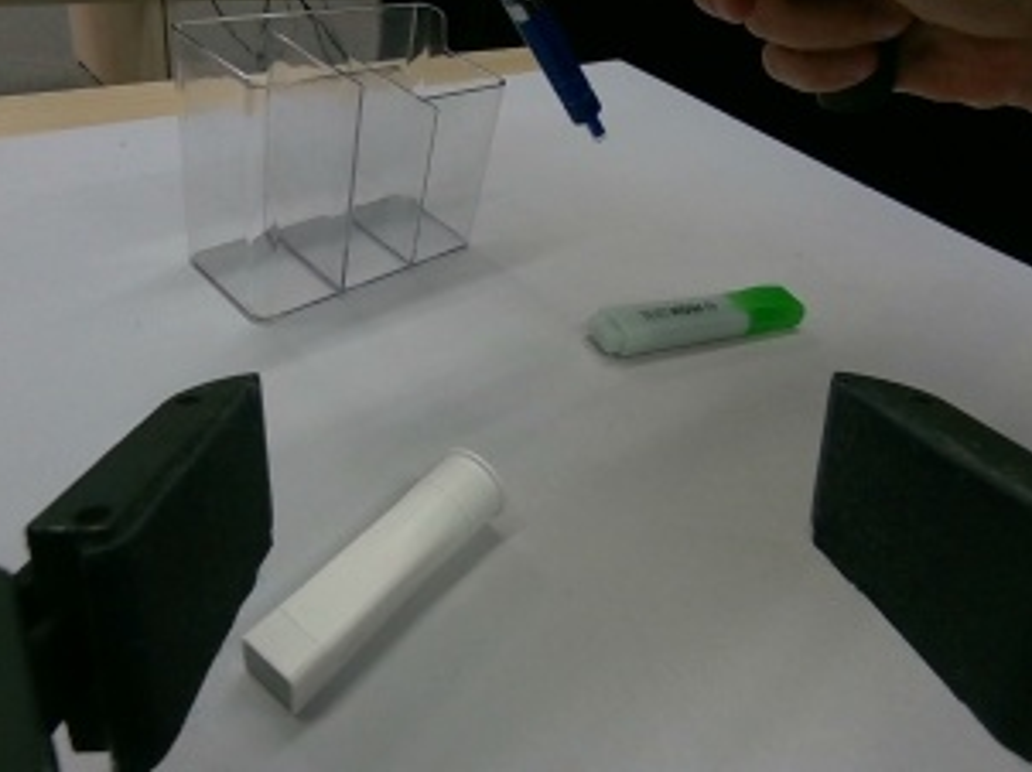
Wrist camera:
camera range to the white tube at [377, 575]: 20.4 cm
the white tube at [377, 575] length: 9.0 cm
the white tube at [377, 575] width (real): 2.2 cm
